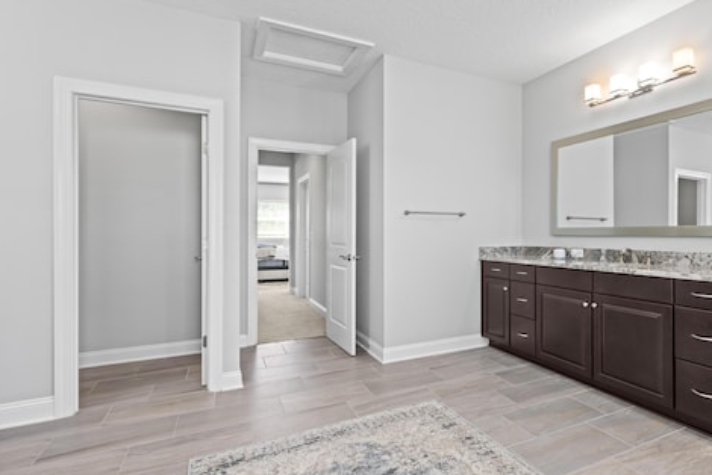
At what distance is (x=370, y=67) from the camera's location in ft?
12.5

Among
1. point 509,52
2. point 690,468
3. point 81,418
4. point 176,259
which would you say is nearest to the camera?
point 690,468

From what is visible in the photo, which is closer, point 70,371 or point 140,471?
point 140,471

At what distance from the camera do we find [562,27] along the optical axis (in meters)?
2.87

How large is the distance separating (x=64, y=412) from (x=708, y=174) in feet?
14.7

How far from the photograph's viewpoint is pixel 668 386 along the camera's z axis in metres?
2.15

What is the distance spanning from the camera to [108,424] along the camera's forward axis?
8.58 feet

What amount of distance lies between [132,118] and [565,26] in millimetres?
3738

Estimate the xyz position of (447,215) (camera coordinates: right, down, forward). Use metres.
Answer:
(0.91, -0.22, 3.76)

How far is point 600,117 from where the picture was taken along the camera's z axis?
3174 millimetres

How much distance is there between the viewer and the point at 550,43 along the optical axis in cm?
311

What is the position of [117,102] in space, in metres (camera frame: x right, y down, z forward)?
(-1.55, -0.91, 2.85)

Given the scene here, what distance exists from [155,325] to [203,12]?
8.86 feet

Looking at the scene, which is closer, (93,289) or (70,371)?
(70,371)

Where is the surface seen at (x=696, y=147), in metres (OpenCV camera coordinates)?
(2.42, -0.64, 2.51)

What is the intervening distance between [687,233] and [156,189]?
4.37 metres

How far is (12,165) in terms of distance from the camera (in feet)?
8.77

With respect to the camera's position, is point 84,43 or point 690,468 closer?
point 690,468

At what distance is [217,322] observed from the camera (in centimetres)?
303

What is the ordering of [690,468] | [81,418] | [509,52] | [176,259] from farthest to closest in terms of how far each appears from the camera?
[176,259] → [509,52] → [81,418] → [690,468]

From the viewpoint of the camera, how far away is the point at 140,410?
2.79 m

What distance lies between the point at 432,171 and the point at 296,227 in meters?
4.42

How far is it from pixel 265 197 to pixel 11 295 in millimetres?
9393
